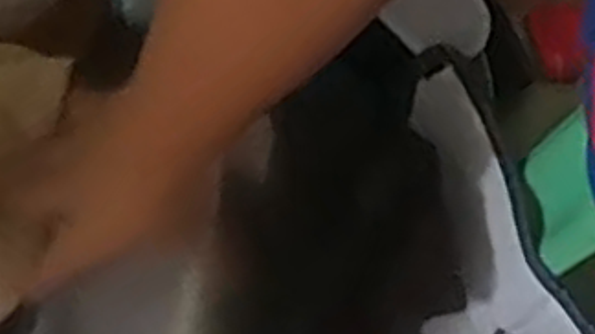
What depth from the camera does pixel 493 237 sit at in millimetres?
632

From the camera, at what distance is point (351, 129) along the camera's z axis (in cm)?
63.5

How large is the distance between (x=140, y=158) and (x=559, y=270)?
24.8 cm

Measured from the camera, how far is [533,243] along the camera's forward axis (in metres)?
0.598

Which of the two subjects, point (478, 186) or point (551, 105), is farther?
point (551, 105)

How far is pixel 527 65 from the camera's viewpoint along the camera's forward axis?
0.706 metres

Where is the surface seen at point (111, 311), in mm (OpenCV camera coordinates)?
(-105, 81, 587)

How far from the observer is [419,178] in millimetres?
642

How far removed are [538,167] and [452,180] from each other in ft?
0.215

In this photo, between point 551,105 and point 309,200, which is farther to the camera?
point 551,105

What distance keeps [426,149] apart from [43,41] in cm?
24.9

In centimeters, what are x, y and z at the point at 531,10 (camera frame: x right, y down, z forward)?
(16.7, -11.3, 76.2)

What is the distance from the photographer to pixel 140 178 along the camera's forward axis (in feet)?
1.579

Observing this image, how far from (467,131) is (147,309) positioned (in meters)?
0.215

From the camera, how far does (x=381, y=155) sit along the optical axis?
25.04 inches

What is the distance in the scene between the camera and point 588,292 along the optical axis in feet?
1.873

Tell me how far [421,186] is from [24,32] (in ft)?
0.862

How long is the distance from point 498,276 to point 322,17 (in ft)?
1.026

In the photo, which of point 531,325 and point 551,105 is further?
point 551,105

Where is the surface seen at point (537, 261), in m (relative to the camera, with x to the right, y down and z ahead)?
(0.133, 0.053, 0.597)

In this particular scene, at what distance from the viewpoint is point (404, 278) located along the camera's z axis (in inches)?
25.50
